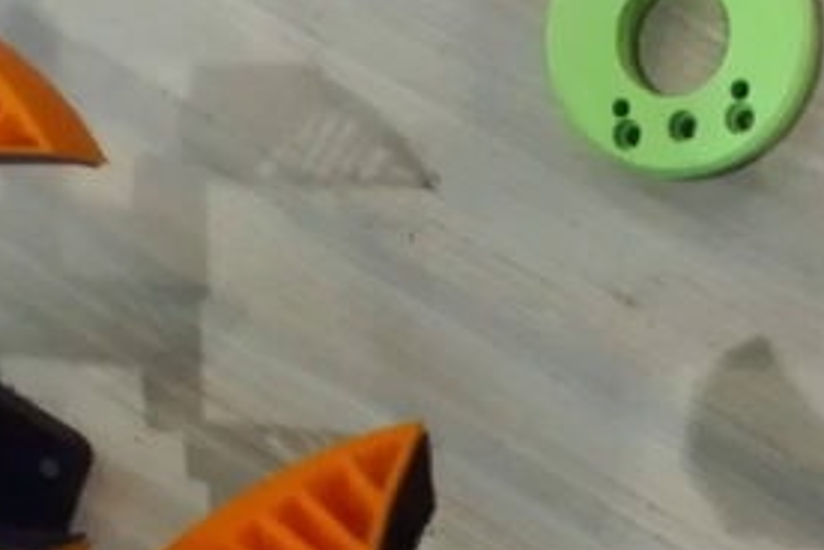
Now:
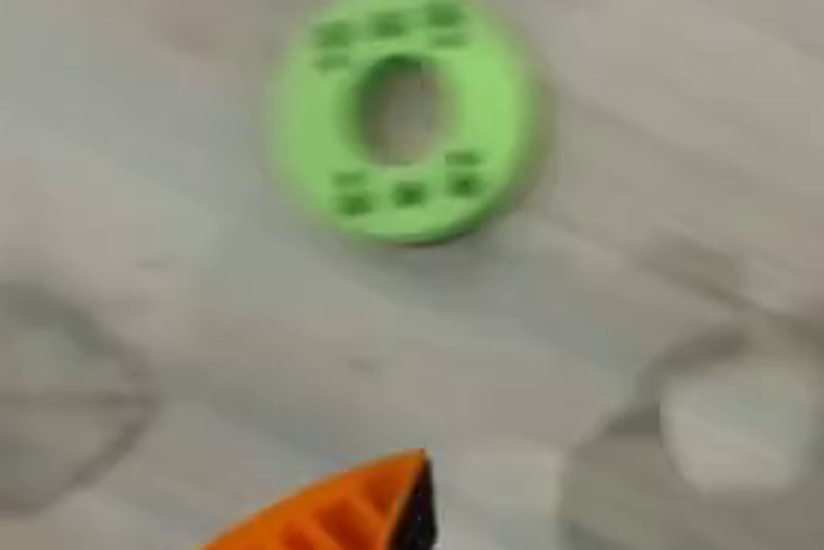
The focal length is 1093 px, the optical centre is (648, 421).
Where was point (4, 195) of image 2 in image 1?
[293, 113]
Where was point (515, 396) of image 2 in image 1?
[777, 342]
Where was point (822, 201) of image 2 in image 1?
out of view
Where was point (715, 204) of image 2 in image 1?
out of view
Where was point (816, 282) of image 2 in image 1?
out of view
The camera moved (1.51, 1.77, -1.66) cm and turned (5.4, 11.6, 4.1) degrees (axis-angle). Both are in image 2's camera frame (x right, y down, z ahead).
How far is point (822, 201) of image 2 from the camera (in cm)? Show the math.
Same point in image 1: out of view, so can't triangulate
Depth ≈ 38.4 cm
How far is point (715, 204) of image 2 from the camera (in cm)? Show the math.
Same point in image 1: out of view, so can't triangulate
Depth ≈ 38.7 cm
